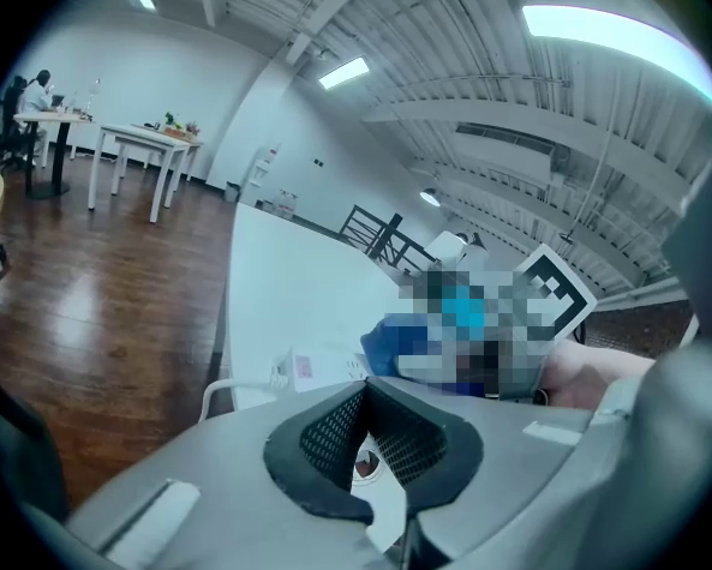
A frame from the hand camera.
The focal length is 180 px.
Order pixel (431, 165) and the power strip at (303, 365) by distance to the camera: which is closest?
The power strip at (303, 365).
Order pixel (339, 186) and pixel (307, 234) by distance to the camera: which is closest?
Pixel (307, 234).
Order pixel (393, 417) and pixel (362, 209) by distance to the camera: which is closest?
Pixel (393, 417).
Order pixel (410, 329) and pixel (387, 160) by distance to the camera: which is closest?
Pixel (410, 329).
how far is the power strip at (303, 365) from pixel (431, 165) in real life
474 cm.
